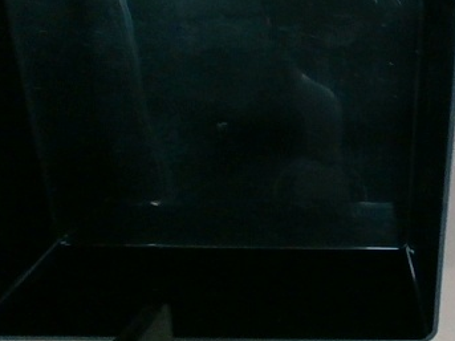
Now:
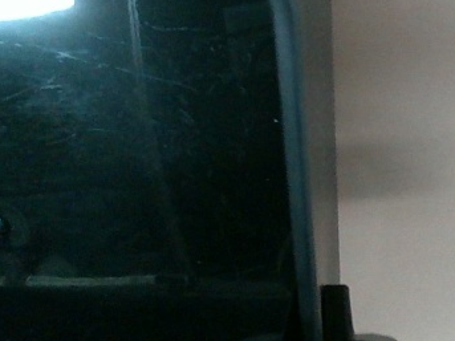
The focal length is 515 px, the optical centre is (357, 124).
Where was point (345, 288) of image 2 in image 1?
on the gripper
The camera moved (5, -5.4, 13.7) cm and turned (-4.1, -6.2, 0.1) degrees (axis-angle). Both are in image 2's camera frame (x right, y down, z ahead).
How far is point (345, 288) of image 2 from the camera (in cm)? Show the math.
In image 1: it moves with the camera, so can't triangulate
Estimated depth ≈ 15.6 cm
